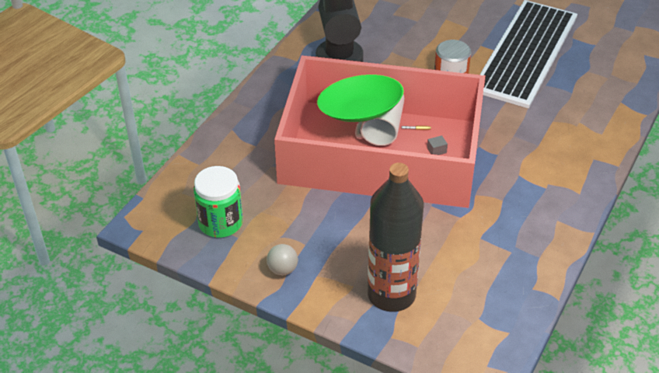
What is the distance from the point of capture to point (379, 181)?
1995 mm

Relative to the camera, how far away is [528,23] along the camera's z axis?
2.388 m

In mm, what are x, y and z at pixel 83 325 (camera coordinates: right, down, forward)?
(-630, 357, 2648)

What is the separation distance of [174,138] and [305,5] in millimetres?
786

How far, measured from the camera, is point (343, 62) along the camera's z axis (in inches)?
83.80

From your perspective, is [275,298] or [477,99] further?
[477,99]

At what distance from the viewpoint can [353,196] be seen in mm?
2026

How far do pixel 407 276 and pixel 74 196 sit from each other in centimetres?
149.2

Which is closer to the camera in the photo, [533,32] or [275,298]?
[275,298]

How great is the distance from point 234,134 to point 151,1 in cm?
163.9

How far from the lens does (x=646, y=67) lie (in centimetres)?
230.1

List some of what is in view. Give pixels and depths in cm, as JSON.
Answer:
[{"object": "ball", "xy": [282, 259], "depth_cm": 184.8}, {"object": "keyboard", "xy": [526, 53], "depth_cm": 231.4}]

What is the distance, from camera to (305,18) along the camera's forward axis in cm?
243.6

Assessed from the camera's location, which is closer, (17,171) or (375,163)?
(375,163)

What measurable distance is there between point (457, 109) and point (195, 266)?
65.1 centimetres

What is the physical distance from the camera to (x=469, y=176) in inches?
76.51

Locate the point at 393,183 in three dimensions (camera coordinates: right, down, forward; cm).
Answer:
(10.2, -0.6, 164.0)

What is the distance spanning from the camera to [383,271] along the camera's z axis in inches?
69.09
